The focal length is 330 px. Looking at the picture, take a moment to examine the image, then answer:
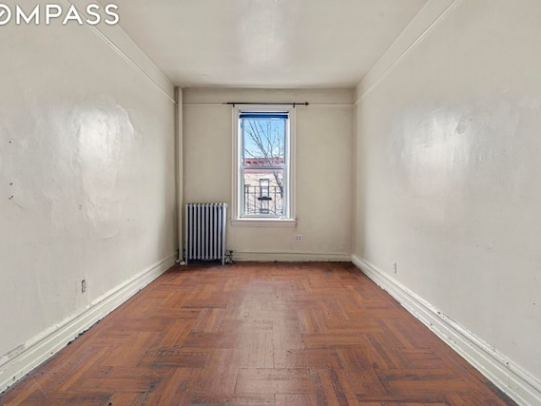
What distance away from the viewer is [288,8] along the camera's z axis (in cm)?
263

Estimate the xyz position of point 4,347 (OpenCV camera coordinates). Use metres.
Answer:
(-1.36, 0.74, 1.68)

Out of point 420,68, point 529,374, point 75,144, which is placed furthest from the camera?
point 420,68

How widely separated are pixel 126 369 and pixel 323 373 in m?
1.11

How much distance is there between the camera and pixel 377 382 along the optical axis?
1756 mm

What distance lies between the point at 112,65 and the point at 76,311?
202cm

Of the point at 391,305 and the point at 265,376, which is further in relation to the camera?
the point at 391,305

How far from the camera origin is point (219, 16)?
2768mm

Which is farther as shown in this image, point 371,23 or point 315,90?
point 315,90

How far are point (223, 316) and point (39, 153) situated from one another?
173 centimetres

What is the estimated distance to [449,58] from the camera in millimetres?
2279

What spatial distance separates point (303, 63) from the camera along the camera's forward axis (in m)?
3.77

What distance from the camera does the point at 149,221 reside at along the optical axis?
3750 millimetres

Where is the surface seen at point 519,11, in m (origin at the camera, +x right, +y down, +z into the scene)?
(1.23, -0.95, 1.65)

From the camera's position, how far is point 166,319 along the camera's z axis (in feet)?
8.55

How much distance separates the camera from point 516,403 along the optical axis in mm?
1597

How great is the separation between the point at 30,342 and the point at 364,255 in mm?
3572

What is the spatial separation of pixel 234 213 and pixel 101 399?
3.38m

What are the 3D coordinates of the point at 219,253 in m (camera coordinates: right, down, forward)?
(-0.72, 0.71, 4.64)

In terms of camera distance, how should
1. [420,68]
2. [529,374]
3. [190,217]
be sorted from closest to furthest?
[529,374] < [420,68] < [190,217]

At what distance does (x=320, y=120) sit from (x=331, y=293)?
2.59 metres

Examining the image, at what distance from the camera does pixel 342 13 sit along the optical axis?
273 cm

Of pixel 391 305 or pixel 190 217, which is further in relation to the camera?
pixel 190 217
